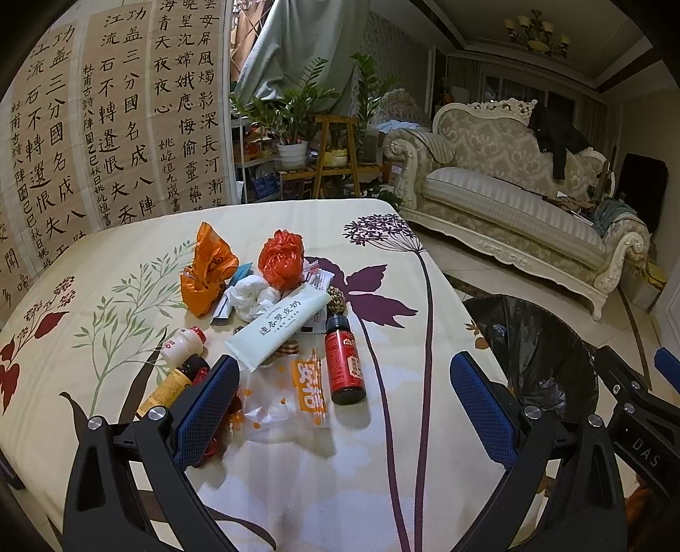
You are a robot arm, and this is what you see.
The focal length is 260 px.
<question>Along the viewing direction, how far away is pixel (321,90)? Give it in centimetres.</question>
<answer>110.0 centimetres</answer>
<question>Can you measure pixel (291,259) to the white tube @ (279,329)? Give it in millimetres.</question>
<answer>70 millimetres</answer>
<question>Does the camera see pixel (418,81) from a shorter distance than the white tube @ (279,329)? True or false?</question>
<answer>false</answer>
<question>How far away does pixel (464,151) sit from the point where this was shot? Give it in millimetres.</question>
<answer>1741 millimetres</answer>
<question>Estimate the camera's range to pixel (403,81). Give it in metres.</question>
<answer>3.062 metres</answer>
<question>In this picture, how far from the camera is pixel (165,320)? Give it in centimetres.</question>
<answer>22.2 centimetres</answer>
